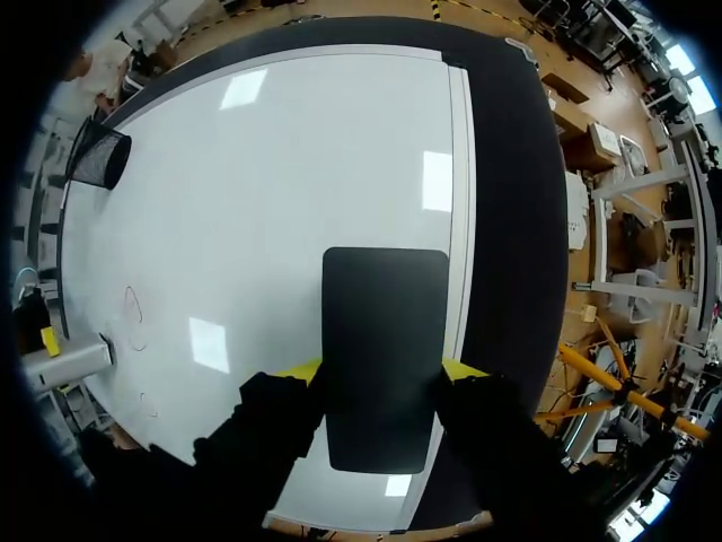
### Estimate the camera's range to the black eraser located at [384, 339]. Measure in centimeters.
9.0

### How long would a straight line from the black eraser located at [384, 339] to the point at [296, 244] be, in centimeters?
10.1

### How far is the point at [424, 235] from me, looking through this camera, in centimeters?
15.7

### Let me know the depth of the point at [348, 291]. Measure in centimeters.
9.1

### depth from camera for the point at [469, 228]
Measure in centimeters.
15.6

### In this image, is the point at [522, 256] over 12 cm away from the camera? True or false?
True

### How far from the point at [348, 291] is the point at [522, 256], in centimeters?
14.5

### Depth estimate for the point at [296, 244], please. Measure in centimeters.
15.9

